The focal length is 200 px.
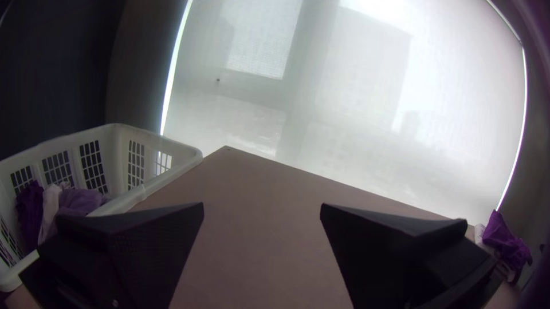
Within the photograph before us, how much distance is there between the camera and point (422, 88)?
50.4 cm

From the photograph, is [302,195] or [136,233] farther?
[302,195]

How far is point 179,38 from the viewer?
0.680 metres

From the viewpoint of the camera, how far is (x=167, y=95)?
771 millimetres

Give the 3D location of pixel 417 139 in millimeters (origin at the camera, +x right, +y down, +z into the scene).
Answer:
(577, -68, 558)

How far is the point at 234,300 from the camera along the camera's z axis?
0.170 m

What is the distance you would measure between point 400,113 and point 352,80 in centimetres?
21.0

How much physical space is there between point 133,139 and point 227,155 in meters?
0.324

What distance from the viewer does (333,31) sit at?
54.0 centimetres

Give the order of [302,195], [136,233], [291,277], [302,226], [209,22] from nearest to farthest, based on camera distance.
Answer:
[136,233], [291,277], [302,226], [302,195], [209,22]

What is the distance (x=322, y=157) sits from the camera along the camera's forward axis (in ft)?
2.208

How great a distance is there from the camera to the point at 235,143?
0.739 metres

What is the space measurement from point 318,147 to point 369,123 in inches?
7.96

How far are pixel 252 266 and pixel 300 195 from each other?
231mm

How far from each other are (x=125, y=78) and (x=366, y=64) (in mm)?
1127

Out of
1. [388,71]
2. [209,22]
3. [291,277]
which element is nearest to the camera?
[291,277]

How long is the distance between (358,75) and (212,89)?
20.86 inches

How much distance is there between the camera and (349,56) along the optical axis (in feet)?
1.815

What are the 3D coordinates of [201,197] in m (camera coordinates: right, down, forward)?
(-0.105, 0.070, 0.332)

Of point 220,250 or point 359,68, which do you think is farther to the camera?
point 359,68

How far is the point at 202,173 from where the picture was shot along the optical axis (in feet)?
1.362

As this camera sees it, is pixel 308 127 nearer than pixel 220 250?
No

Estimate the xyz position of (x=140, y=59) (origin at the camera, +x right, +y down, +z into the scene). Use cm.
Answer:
(-60.6, -49.7, 76.3)
